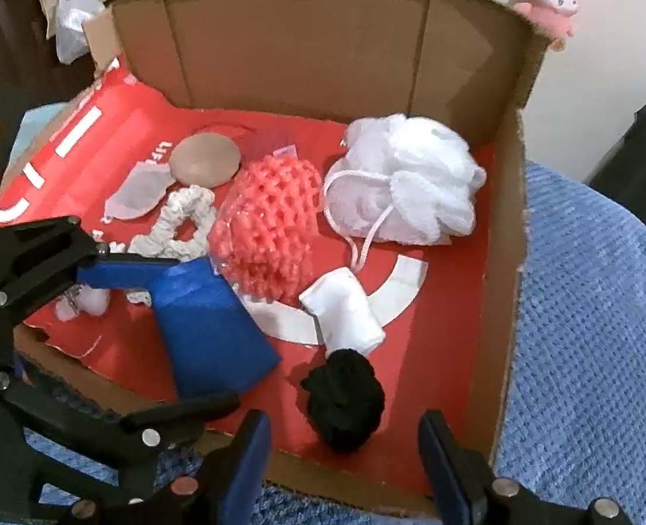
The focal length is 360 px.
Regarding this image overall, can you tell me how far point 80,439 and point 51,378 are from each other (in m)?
0.08

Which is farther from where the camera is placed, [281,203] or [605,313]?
[605,313]

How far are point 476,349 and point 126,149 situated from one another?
1.058 feet

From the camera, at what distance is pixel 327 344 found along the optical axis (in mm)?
177

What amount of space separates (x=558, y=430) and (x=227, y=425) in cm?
18.7

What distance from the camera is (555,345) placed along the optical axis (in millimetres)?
188

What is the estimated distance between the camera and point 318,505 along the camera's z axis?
0.14 m

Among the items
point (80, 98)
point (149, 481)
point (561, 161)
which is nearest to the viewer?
point (149, 481)

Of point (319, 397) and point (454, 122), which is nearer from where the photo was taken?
point (319, 397)

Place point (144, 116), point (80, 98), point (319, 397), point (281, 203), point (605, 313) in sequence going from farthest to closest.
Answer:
1. point (144, 116)
2. point (80, 98)
3. point (605, 313)
4. point (281, 203)
5. point (319, 397)

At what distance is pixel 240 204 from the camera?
0.18 metres

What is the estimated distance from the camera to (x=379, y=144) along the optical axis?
19.8 centimetres

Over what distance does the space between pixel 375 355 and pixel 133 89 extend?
338 mm

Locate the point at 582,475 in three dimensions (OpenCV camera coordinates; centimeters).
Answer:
(15.2, 11.7, 14.1)

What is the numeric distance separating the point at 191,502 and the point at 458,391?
0.423 feet

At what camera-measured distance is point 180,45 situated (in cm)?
26.4

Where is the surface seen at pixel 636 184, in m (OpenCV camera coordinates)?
(0.905, -0.285, 0.748)

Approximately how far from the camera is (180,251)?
0.20m

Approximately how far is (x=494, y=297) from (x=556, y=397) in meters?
0.09

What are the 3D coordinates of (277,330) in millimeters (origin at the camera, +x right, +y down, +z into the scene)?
(-25, 37, 194)

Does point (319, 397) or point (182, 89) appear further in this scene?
point (182, 89)

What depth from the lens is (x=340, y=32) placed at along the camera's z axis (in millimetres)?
225

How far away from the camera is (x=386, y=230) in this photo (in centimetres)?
20.1
